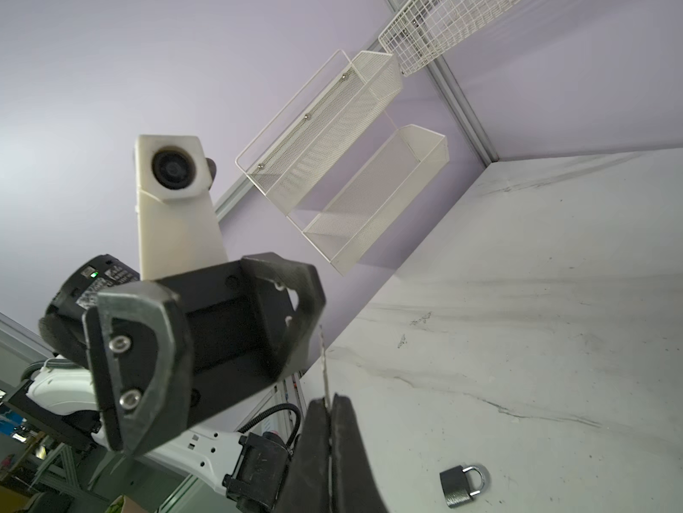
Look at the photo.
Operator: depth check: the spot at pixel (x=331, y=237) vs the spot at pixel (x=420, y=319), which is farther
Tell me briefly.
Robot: the spot at pixel (x=331, y=237)
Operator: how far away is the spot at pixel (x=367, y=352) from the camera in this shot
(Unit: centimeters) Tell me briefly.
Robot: Around 60.6 cm.
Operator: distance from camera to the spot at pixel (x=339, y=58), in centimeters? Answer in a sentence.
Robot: It's 60.6 cm away.
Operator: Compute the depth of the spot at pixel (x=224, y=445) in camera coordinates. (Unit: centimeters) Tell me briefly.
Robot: Around 40.7 cm.
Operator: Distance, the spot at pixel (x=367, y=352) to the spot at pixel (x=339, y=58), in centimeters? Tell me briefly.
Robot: Close to 58.4 cm.
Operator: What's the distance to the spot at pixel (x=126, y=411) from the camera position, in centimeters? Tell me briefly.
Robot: Somewhere near 11.1 cm.
